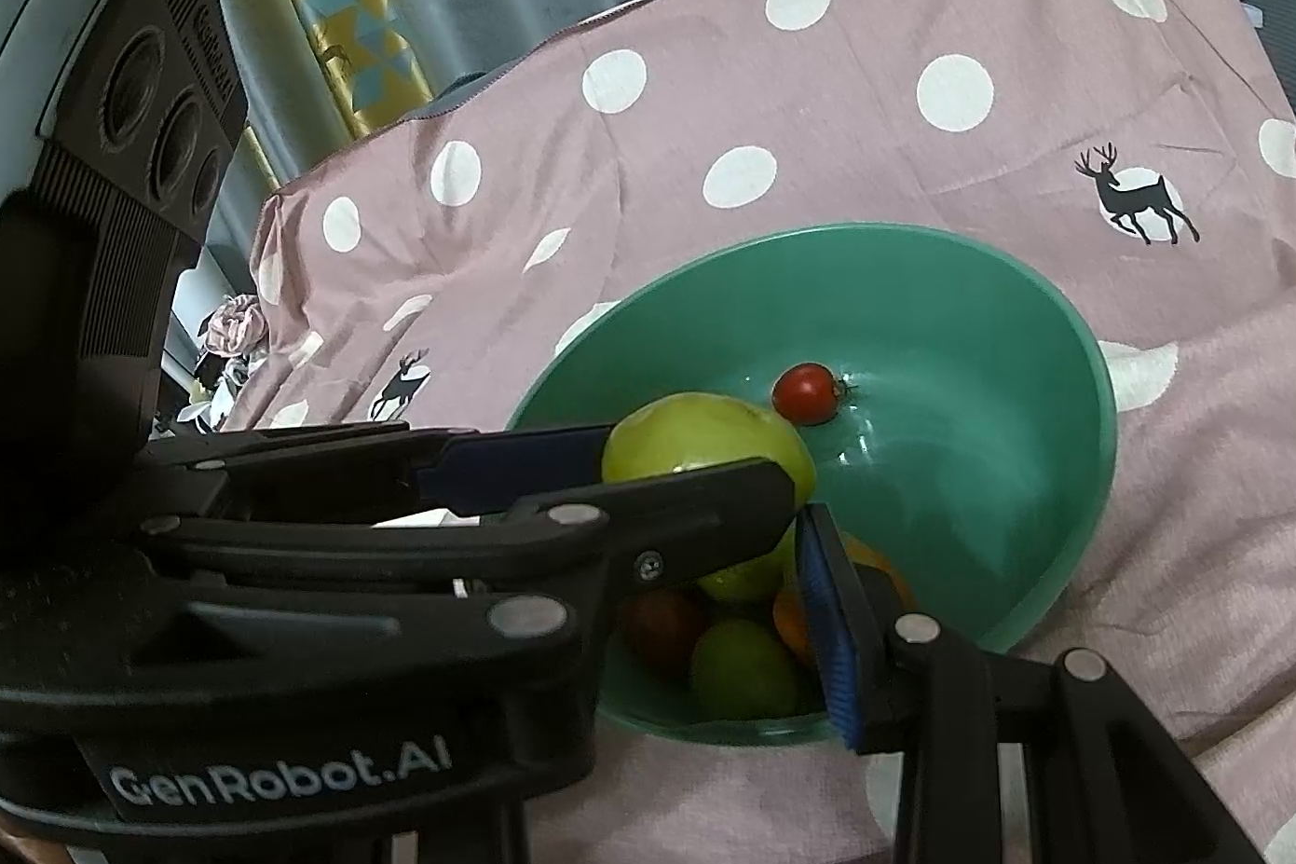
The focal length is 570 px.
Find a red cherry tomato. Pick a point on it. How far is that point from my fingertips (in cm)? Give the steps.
Where the fingertips would meet: at (720, 532), depth ~ 12.9 cm
Red cherry tomato: at (807, 394), depth ~ 25.1 cm
Ahead = object depth - fingertip depth = 25.1 - 12.9 = 12.2 cm
Right of the fingertips ~ 3.9 cm
Down from the fingertips ~ -2.8 cm
Total distance = sqrt(ahead**2 + right**2 + down**2) = sqrt(12.2**2 + 3.9**2 + (-2.8)**2) = 13.1 cm
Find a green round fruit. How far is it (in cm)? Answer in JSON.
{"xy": [745, 677], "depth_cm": 15.2}
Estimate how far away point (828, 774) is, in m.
0.141
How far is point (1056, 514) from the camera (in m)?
0.163
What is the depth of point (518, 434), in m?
0.126
